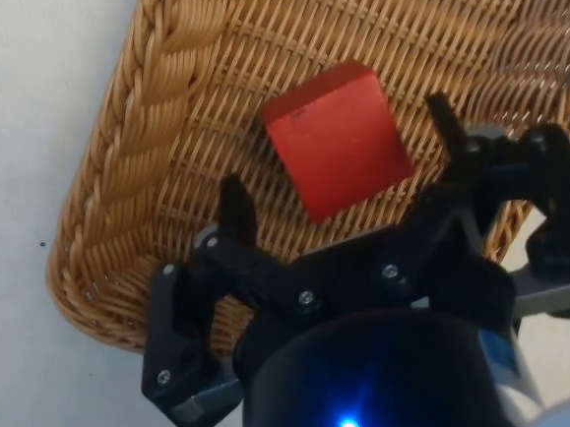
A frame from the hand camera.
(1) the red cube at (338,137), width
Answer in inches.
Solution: About 2 inches.
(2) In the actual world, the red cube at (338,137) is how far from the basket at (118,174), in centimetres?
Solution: About 10 centimetres.
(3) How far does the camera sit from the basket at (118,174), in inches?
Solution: About 11 inches.
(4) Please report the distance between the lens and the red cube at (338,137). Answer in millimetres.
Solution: About 255 millimetres.
